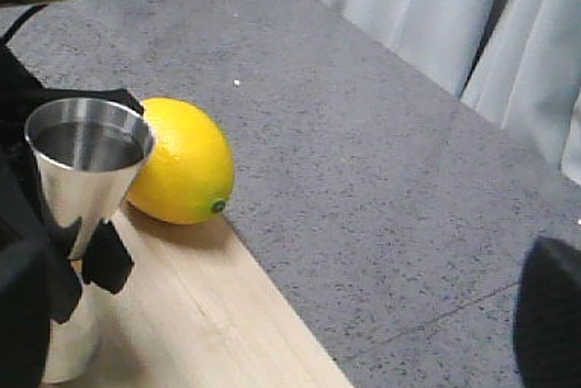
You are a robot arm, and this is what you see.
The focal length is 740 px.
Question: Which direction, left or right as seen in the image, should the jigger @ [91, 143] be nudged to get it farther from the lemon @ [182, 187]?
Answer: left

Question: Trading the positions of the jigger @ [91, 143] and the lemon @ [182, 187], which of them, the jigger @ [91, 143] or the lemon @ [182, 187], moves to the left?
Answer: the lemon

